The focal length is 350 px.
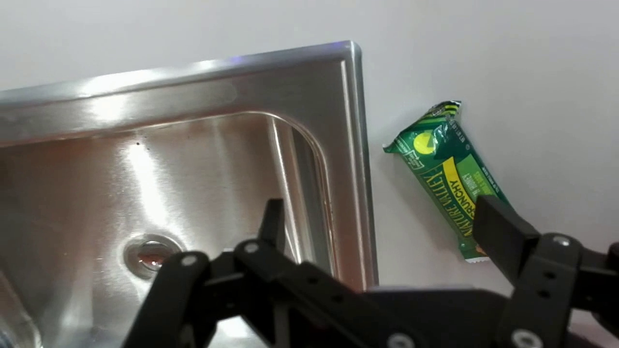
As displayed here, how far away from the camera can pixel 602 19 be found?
0.769 feet

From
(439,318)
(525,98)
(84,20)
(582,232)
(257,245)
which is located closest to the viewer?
(439,318)

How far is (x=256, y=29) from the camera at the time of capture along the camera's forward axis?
0.219 meters

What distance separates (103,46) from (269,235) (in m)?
0.175

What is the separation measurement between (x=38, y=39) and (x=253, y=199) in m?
0.224

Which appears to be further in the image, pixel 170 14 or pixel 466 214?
pixel 466 214

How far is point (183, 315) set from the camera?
8.7 centimetres

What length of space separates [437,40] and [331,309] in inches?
8.21

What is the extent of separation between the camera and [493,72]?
245 mm

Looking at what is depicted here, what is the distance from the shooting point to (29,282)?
413 mm

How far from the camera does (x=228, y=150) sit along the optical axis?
361mm

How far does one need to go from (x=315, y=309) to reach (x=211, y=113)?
0.182 metres

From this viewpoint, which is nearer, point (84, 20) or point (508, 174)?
point (84, 20)

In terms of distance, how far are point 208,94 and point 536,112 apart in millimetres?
232

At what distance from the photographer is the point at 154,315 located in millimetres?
87

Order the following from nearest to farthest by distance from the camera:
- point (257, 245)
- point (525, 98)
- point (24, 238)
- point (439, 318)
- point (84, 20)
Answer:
point (439, 318) < point (257, 245) < point (84, 20) < point (525, 98) < point (24, 238)

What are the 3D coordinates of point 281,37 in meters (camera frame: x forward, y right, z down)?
(0.221, -0.019, -0.086)

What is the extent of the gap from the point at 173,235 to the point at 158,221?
0.023 meters

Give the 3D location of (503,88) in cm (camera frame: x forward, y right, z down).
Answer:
(25.0, 13.5, -6.1)

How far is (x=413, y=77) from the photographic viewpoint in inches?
9.55

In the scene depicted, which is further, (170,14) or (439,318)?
(170,14)

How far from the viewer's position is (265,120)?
0.349 meters

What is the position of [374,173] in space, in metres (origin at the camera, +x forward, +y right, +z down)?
(0.271, 0.048, -0.001)
